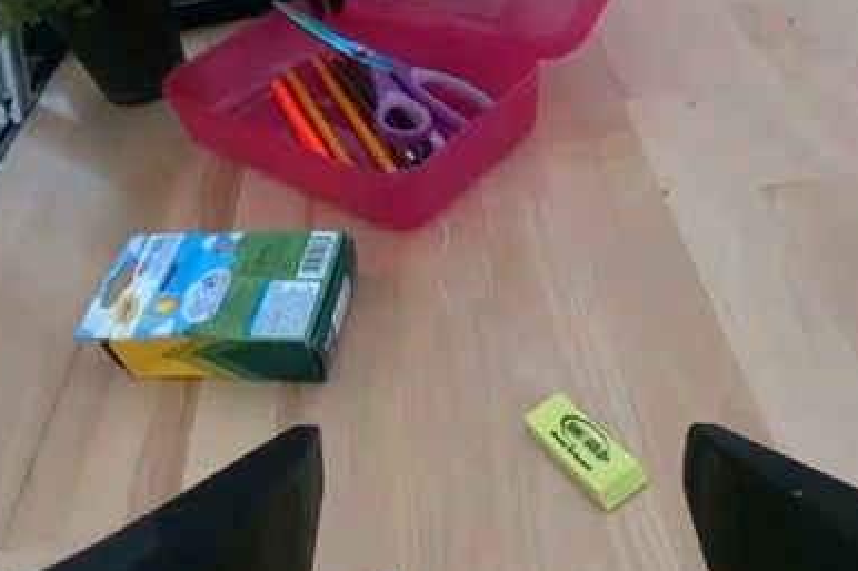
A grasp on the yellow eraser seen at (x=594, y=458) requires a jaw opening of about 2 cm.
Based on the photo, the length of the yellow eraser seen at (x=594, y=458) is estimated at 5 cm.
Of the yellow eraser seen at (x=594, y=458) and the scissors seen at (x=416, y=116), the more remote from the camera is the scissors.
